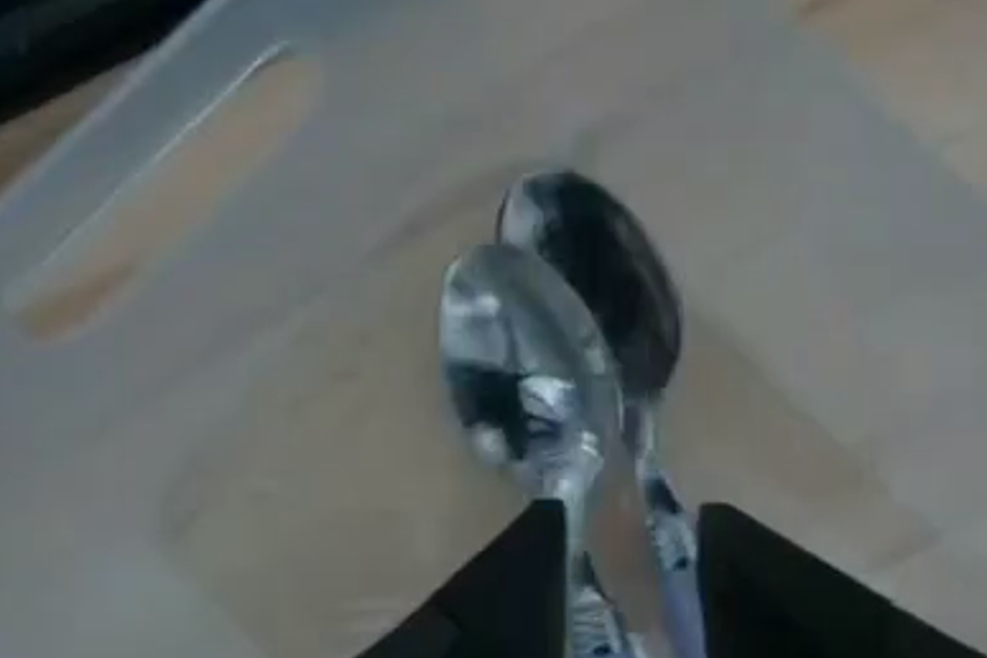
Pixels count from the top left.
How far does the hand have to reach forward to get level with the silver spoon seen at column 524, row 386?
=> 1.4 inches
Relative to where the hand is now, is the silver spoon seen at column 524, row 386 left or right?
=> Left
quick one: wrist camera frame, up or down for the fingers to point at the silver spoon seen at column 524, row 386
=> Up
